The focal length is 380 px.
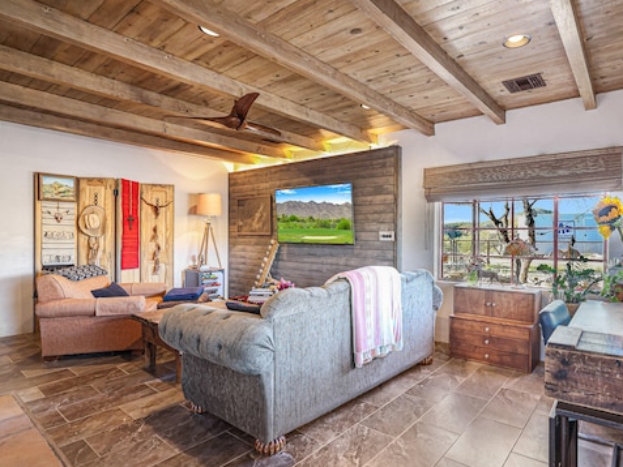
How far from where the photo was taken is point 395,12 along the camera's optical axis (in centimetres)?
225

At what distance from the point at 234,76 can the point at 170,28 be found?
0.82m

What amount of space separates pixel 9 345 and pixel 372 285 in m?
4.39

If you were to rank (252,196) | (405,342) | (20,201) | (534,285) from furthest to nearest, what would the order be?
(252,196) → (20,201) → (534,285) → (405,342)

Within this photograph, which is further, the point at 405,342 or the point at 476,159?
the point at 476,159

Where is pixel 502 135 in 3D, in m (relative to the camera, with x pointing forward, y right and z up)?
(3.98, 2.10, 1.08)

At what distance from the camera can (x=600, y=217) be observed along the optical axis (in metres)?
1.36

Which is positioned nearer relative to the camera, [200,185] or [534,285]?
[534,285]

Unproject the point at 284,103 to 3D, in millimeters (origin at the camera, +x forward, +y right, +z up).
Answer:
(4036, -263, 1346)

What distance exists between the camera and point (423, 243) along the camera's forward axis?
458cm

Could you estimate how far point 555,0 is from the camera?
1938mm

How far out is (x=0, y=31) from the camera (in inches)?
119

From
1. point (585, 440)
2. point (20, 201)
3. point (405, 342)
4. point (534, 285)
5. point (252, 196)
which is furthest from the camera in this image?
point (252, 196)

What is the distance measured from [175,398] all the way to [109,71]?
2.85 m

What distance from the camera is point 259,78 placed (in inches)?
141

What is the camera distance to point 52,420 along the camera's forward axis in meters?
2.77

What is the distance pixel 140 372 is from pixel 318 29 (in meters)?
3.29

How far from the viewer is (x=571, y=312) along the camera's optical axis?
3.14 m

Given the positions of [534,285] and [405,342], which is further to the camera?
[534,285]

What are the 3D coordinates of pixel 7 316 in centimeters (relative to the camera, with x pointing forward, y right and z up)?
(511, -368, -102)

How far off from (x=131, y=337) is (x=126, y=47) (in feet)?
9.04

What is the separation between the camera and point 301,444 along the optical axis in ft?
7.66

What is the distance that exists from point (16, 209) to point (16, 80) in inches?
72.8
